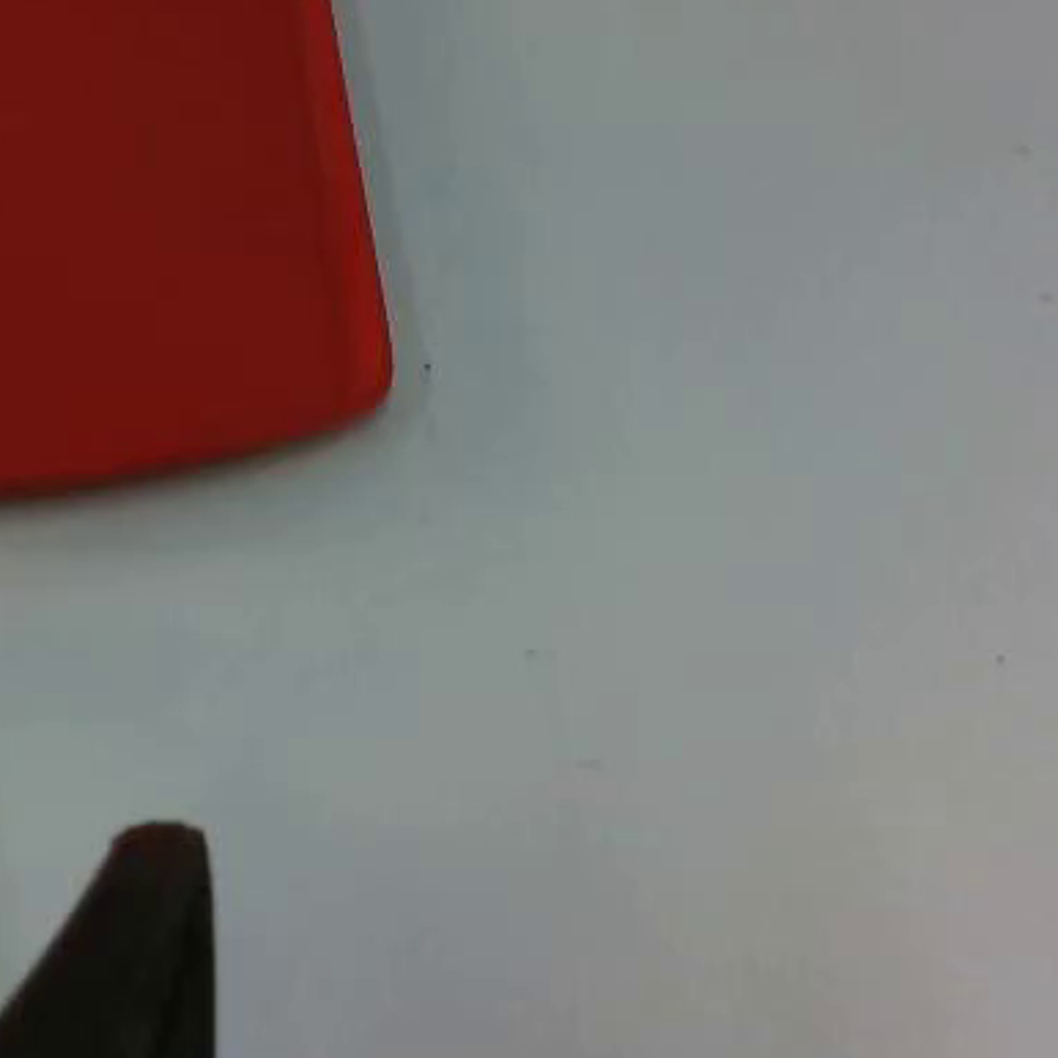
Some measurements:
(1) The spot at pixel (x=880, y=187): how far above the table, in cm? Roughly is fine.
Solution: 0
